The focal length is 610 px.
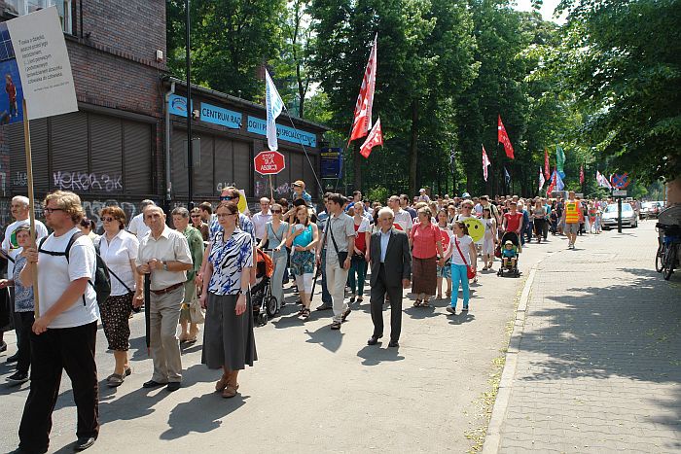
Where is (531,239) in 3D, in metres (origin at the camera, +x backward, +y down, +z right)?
(-29.12, 0.60, 9.12)

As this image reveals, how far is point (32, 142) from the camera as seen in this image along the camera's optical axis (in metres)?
14.3

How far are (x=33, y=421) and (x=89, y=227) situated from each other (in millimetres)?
2736

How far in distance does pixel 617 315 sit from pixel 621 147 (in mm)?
3777

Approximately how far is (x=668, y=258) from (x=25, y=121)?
13.0 metres

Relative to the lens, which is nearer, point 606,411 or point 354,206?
point 606,411

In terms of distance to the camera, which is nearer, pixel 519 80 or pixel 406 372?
pixel 406 372

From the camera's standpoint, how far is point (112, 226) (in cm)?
681

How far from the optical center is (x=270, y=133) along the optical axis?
49.3 feet

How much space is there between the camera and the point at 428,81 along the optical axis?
31.2 meters

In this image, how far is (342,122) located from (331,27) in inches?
161

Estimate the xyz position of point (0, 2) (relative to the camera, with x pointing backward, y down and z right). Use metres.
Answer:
(-13.32, -4.90, -7.42)

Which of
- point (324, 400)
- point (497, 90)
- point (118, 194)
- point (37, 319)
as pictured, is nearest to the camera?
point (37, 319)

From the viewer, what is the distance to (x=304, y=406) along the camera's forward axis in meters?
5.71

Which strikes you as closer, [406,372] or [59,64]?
[59,64]

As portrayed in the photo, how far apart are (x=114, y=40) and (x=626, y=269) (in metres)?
14.8

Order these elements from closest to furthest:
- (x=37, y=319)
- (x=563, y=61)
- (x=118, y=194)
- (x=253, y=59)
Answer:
(x=37, y=319) → (x=563, y=61) → (x=118, y=194) → (x=253, y=59)

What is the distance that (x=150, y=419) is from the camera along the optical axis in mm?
5402

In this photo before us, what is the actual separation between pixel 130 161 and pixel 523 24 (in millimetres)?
37660

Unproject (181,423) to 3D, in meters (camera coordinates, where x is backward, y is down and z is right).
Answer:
(-5.30, 1.71, -1.38)

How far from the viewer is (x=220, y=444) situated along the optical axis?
482 centimetres

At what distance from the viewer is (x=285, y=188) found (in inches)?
1065

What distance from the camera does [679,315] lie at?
9438 millimetres
